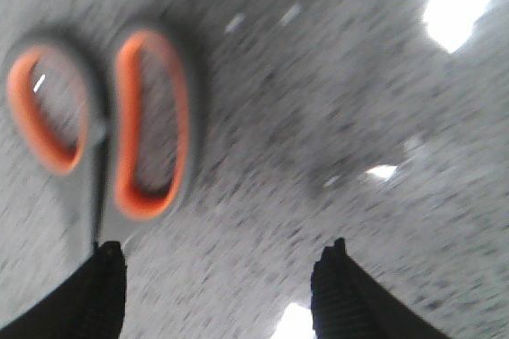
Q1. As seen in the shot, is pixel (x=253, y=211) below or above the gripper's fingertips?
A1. Above.

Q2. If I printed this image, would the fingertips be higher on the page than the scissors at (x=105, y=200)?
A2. Nope.

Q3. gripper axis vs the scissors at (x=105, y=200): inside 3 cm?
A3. Nope.

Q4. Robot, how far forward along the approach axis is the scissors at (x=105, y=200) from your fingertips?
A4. 0.065 m.

